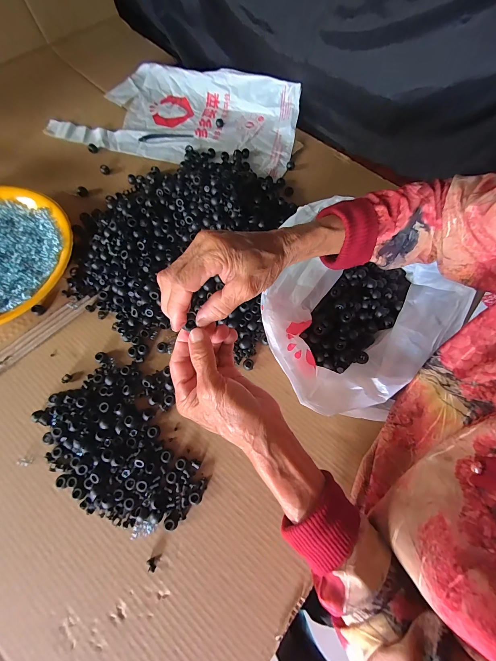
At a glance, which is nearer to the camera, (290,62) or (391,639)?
(391,639)

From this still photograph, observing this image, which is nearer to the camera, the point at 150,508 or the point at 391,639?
the point at 391,639

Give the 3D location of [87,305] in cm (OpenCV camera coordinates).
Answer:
(-23.5, -3.7, 40.2)

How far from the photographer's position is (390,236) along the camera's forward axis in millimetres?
282

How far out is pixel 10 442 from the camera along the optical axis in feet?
1.12

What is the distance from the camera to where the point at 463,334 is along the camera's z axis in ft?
0.86

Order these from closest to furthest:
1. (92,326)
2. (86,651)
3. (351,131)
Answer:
(86,651)
(92,326)
(351,131)

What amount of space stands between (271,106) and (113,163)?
33.5 cm

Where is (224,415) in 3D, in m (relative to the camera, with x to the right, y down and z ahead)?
(-0.019, 0.067, 0.218)

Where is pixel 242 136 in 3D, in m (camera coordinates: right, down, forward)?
(-0.011, -0.386, 0.545)

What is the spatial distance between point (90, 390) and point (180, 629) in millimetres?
277

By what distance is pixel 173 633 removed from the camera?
0.28 meters

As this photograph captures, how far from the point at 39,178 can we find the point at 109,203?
0.15 m

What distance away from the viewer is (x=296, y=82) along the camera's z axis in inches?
20.54

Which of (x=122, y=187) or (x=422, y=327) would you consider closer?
(x=422, y=327)

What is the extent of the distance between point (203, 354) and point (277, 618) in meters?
0.30

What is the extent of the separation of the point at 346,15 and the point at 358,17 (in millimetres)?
21

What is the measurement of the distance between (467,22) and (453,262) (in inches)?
13.01

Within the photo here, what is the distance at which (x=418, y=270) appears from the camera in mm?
369

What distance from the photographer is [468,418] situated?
0.26m

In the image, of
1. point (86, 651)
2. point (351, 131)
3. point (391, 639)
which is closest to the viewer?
point (391, 639)

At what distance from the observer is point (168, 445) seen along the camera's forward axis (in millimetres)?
344

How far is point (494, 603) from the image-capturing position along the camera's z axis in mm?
149
